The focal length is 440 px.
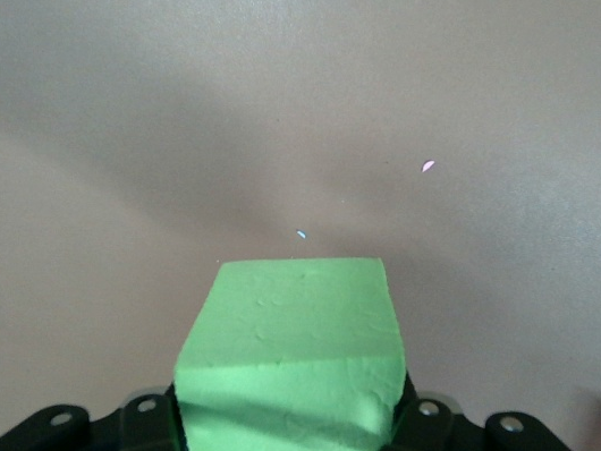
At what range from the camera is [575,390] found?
0.306m

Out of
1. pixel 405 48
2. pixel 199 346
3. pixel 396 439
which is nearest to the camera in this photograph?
pixel 396 439

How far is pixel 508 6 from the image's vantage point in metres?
0.236

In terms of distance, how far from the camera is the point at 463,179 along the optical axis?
0.268 meters

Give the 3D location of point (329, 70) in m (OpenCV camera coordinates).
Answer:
(0.017, -0.092, 0.257)

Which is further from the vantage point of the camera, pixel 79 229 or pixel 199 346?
pixel 79 229

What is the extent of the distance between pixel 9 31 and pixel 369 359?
29.1 centimetres

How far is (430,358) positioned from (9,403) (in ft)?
1.067

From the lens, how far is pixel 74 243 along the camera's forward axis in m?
0.309

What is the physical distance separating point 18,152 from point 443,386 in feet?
1.088

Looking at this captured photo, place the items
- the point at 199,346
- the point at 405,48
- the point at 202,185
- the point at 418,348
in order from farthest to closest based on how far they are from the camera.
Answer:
1. the point at 418,348
2. the point at 202,185
3. the point at 405,48
4. the point at 199,346

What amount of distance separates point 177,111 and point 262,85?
2.20 inches

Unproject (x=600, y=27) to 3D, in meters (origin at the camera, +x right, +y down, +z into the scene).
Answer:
(0.170, -0.112, 0.234)

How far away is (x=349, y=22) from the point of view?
0.248 meters

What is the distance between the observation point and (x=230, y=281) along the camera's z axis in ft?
0.500

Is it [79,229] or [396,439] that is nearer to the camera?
[396,439]

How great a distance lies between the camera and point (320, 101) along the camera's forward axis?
0.862 feet

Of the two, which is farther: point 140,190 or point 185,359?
point 140,190

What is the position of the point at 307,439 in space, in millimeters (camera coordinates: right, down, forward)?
(2, 57, 119)

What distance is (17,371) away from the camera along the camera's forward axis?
13.68 inches

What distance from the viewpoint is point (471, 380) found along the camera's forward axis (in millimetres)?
312

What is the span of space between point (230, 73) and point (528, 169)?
0.629 feet

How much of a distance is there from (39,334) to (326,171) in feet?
0.804
